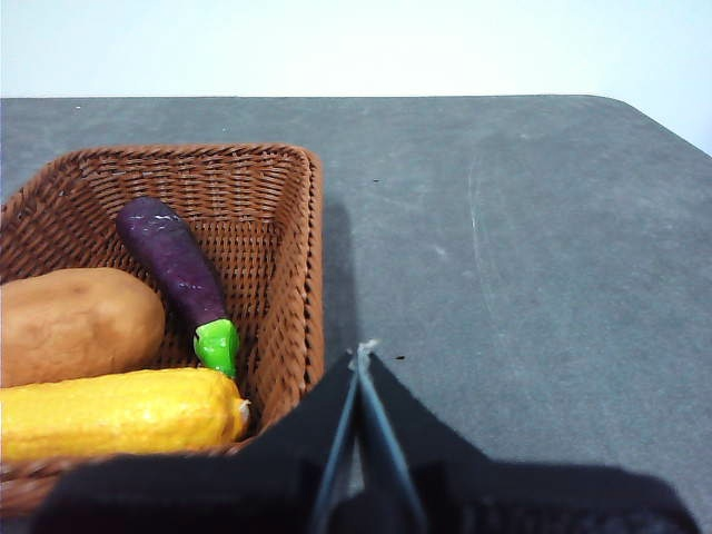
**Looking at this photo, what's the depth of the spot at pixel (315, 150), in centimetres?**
54.7cm.

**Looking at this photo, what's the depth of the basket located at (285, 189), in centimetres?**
38.0cm.

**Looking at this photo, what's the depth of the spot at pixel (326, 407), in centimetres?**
9.6cm.

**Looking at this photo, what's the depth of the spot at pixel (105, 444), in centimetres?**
19.1cm.

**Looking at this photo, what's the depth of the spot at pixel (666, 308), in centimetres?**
33.5cm.

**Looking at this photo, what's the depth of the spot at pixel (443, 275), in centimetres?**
36.4cm.

